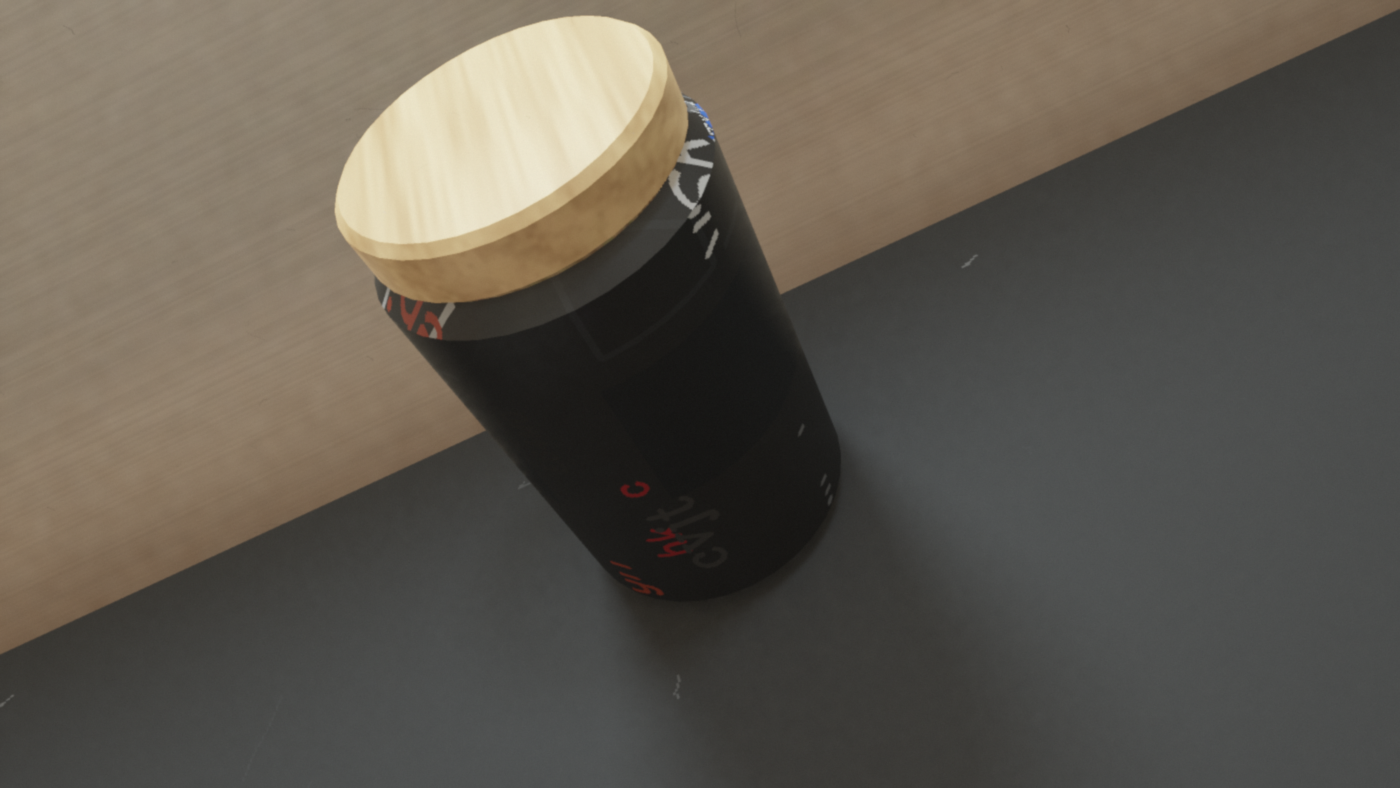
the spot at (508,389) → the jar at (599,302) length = 2.9 cm
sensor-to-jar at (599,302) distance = 17.4 cm
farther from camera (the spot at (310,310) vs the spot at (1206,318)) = the spot at (310,310)
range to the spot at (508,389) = 18.9 cm
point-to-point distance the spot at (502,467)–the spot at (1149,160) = 22.8 cm
